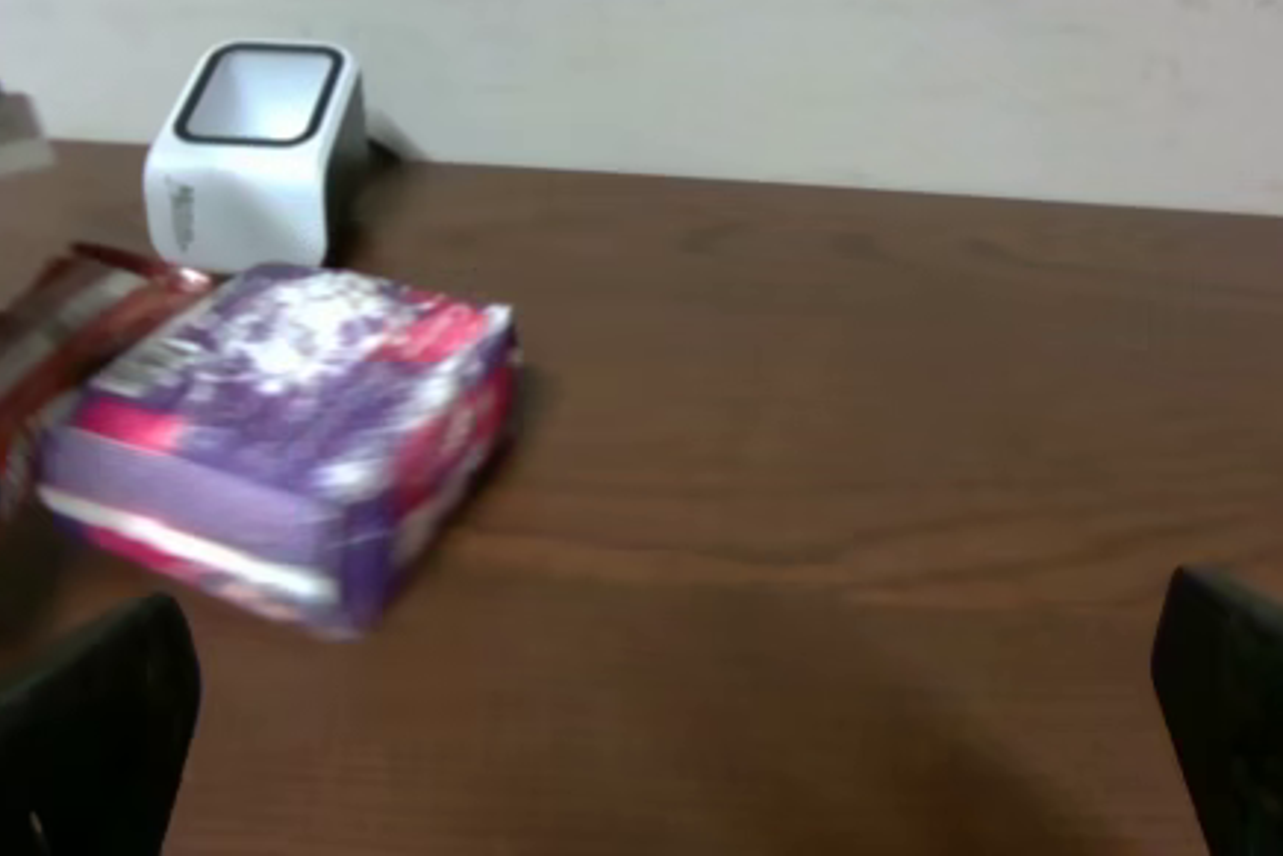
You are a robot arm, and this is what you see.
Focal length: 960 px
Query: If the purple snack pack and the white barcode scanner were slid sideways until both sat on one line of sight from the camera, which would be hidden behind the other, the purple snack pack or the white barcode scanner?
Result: the white barcode scanner
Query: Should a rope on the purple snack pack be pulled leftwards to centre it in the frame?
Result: no
